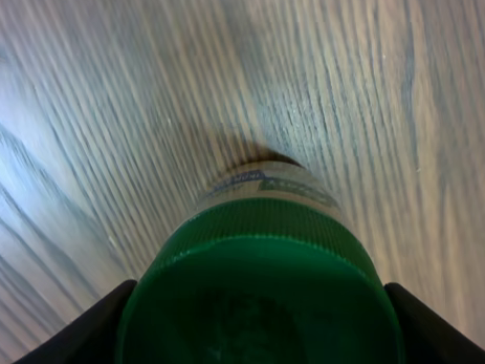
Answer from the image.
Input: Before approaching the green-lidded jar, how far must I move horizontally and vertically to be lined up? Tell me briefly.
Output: Shift 0cm left and 2cm up.
